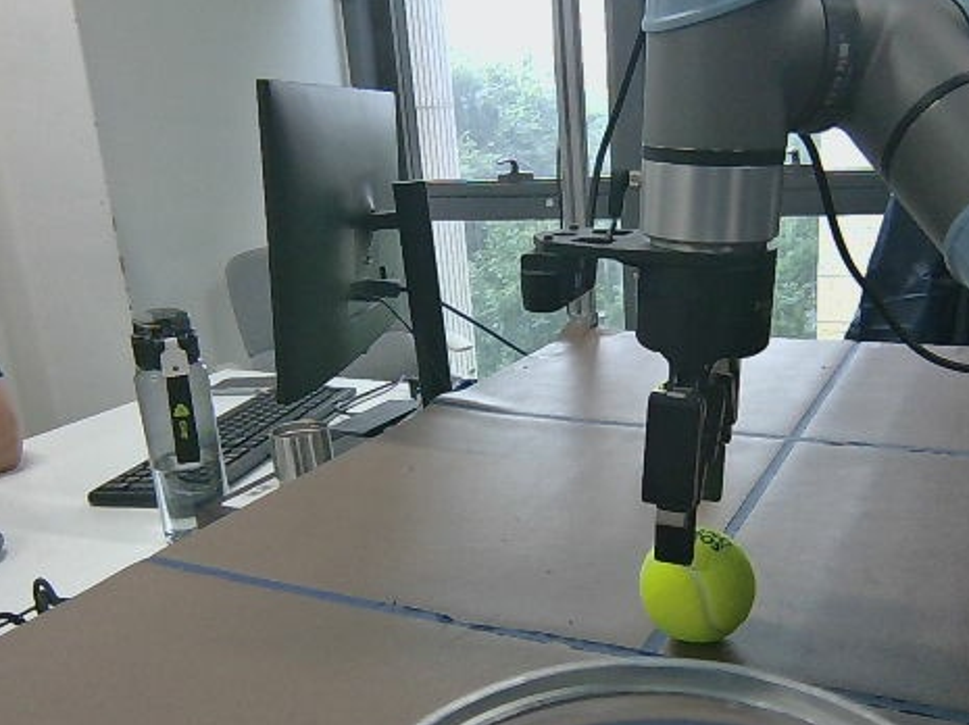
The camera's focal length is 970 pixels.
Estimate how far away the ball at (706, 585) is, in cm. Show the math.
Actual size ≈ 6.5 cm
Opposite edges: (649, 611), (751, 565)
Size in pixels = sqrt((751 - 649)^2 + (611 - 565)^2) = 112 px
Distance from the camera = focal length * actual size / size in pixels = 970 * 6.5 / 112 = 56.3 cm
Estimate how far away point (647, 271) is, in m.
0.477
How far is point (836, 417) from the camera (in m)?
0.967
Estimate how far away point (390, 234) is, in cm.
124.4
